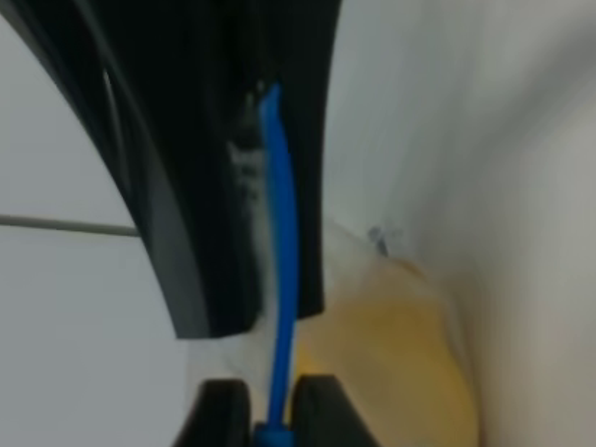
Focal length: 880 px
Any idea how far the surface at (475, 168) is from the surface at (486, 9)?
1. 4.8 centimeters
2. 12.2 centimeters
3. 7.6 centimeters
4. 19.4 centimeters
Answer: 1.
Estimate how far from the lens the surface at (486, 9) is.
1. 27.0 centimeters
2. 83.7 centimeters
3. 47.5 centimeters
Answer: 1.
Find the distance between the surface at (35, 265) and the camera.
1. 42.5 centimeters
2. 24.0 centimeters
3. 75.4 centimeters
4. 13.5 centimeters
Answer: 1.
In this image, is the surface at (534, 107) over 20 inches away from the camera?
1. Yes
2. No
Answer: 2.
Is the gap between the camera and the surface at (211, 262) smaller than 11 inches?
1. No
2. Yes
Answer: 2.
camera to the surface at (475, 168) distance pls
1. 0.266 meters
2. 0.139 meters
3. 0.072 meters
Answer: 1.
